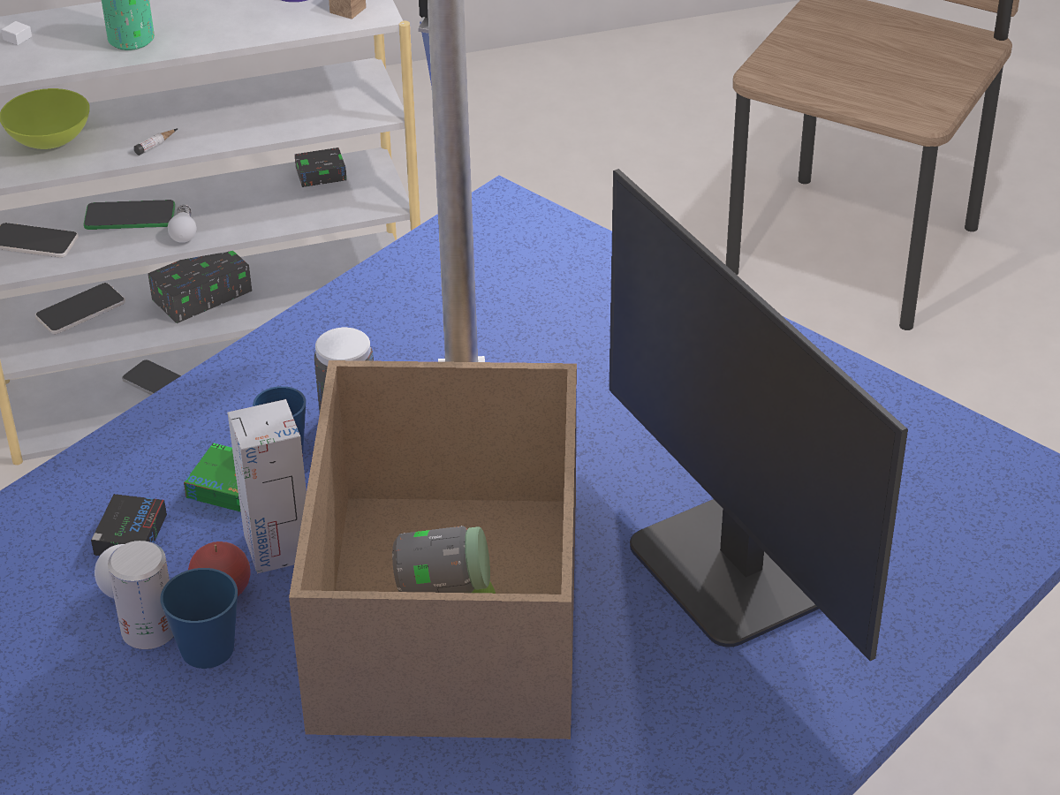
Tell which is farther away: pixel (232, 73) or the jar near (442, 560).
Measured from the camera, the farther of pixel (232, 73) and the jar near (442, 560) is pixel (232, 73).
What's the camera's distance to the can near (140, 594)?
In this image, the depth of the can near (140, 594) is roughly 7.9 feet.
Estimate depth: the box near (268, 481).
The camera's distance to the box near (268, 481) comes out to 8.1 feet.
